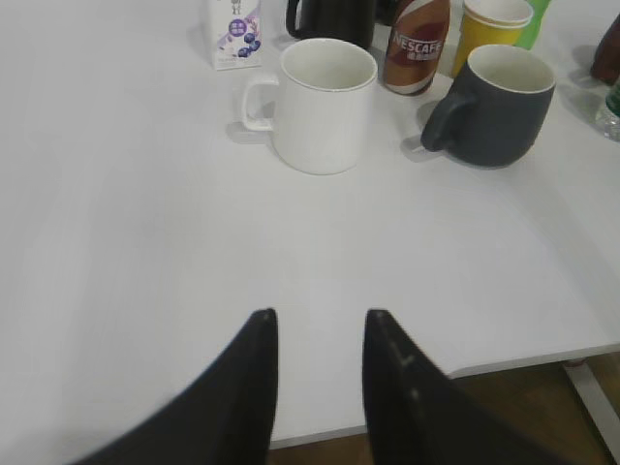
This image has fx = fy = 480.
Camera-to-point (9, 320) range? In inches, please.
Looks like 12.3 in.
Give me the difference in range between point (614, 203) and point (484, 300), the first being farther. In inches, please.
The gap is 3.1 in.
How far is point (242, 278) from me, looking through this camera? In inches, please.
Roughly 13.6 in.
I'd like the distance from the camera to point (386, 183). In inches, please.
It's 16.7 in away.
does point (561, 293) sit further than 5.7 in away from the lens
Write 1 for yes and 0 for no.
1
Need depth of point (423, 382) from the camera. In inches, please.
It's 3.3 in away.
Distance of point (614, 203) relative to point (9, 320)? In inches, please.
19.1 in or so.
